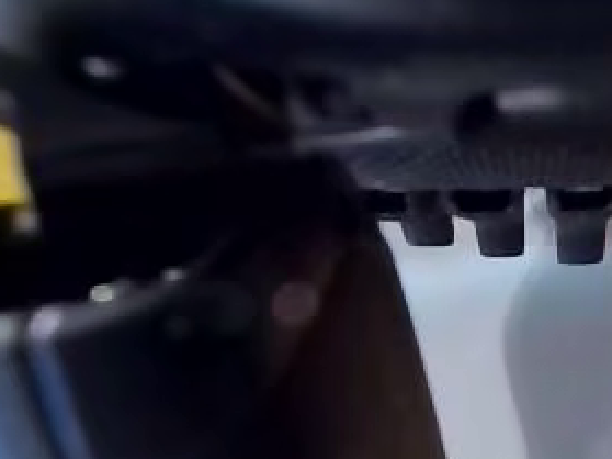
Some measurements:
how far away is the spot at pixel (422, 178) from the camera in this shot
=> Roughly 7.6 cm from the viewpoint.
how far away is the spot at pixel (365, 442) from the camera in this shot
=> Roughly 6.9 cm from the viewpoint.
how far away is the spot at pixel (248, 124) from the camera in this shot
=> Roughly 6.7 cm from the viewpoint.
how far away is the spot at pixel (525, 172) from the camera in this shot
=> Roughly 7.1 cm from the viewpoint.
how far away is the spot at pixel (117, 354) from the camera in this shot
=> Roughly 5.7 cm from the viewpoint.
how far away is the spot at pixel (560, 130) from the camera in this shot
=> Roughly 6.1 cm from the viewpoint.
